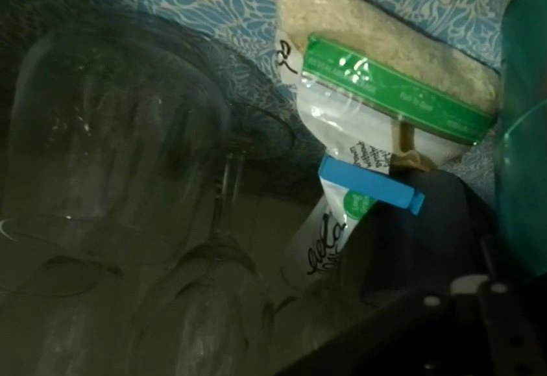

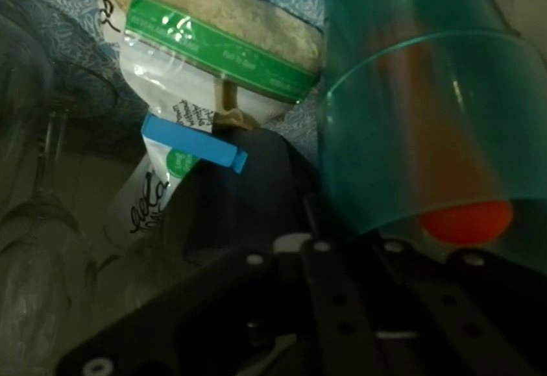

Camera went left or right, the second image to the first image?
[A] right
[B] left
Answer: B
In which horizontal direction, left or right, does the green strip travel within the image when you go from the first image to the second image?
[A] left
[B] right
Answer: A
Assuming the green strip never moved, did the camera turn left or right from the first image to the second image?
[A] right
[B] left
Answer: A
